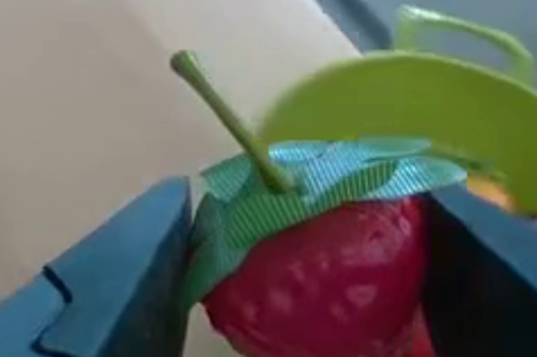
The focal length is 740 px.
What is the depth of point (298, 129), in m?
0.23
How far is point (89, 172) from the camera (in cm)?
26.6
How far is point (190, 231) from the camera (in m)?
0.10
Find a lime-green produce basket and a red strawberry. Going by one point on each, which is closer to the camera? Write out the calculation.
Lime-green produce basket: at (398, 93), depth ≈ 25.2 cm
Red strawberry: at (312, 306), depth ≈ 9.0 cm
Compare the depths: 9.0 < 25.2
Answer: red strawberry
